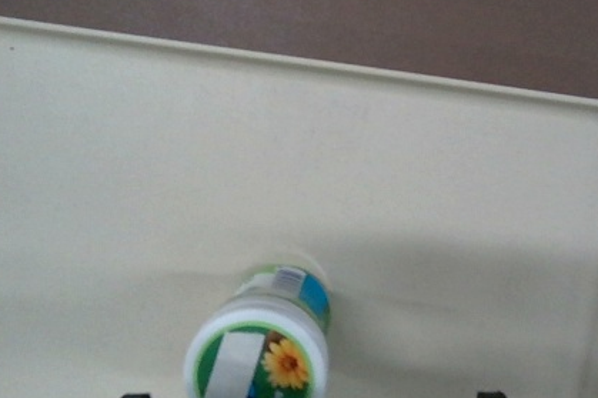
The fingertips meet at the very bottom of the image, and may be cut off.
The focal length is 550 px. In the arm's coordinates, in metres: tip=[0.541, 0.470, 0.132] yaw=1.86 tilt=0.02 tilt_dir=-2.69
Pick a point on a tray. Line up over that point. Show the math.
Tray: pixel (93, 181)
Spot straight below the gripper: (335, 280)
Error right in the picture ≈ -0.124 m
Error up in the picture ≈ 0.055 m
Picture right, in the arm's axes = (cos(yaw), sin(yaw)) = (cos(1.86), sin(1.86)) = (-0.285, 0.958)
Picture up, in the arm's axes = (-sin(yaw), cos(yaw)) = (-0.958, -0.285)
Move = error right · picture right + error up · picture up = -0.124 · (-0.285, 0.958) + 0.055 · (-0.958, -0.285) = (-0.017, -0.134) m
Target = tip + move = (0.541, 0.470) + (-0.017, -0.134) = (0.524, 0.336) m
Length of the move = √((-0.017)² + (-0.134)²) = 0.135 m
Lined up before moving (within 0.02 m)? 0.135 ≥ 0.02, so no
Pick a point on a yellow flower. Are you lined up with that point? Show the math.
Yellow flower: pixel (283, 360)
Spot straight below the gripper: (335, 280)
Error right in the picture ≈ -0.016 m
Error up in the picture ≈ -0.010 m
Picture right, in the arm's axes = (cos(yaw), sin(yaw)) = (cos(1.86), sin(1.86)) = (-0.285, 0.958)
Picture up, in the arm's axes = (-sin(yaw), cos(yaw)) = (-0.958, -0.285)
Move = error right · picture right + error up · picture up = -0.016 · (-0.285, 0.958) + (-0.010) · (-0.958, -0.285) = (0.014, -0.012) m
Target = tip + move = (0.541, 0.470) + (0.014, -0.012) = (0.555, 0.458) m
Length of the move = √(0.014² + (-0.012)²) = 0.018 m
Lined up (within 0.02 m)? 0.018 < 0.02, so yes
